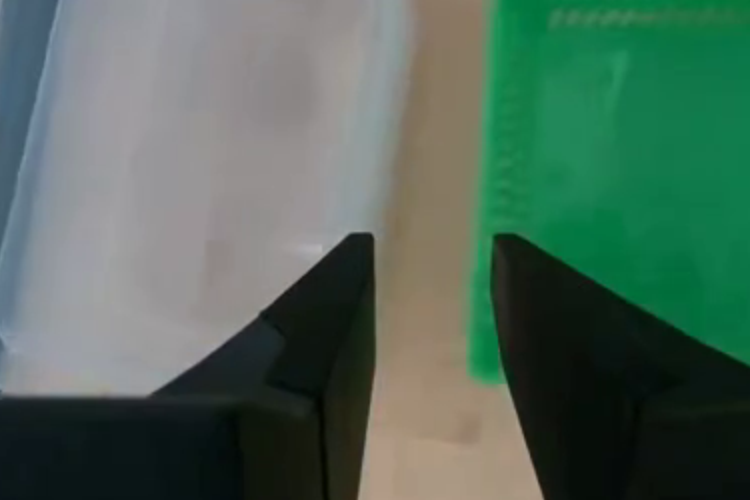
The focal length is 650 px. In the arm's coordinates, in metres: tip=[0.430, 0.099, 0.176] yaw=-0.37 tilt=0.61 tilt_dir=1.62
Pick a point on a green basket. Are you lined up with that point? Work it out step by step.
Green basket: pixel (671, 155)
Spot straight below the gripper: (513, 283)
Error right in the picture ≈ 0.065 m
Error up in the picture ≈ 0.050 m
Picture right, in the arm's axes = (cos(yaw), sin(yaw)) = (cos(-0.37), sin(-0.37)) = (0.932, -0.362)
Picture up, in the arm's axes = (-sin(yaw), cos(yaw)) = (0.362, 0.932)
Move = error right × picture right + error up × picture up = 0.065 × (0.932, -0.362) + 0.050 × (0.362, 0.932) = (0.079, 0.023) m
New position = tip + move = (0.430, 0.099) + (0.079, 0.023) = (0.509, 0.122) m
Distance to move = √(0.079² + 0.023²) = 0.082 m
Lined up (within 0.02 m)? 0.082 ≥ 0.02, so no
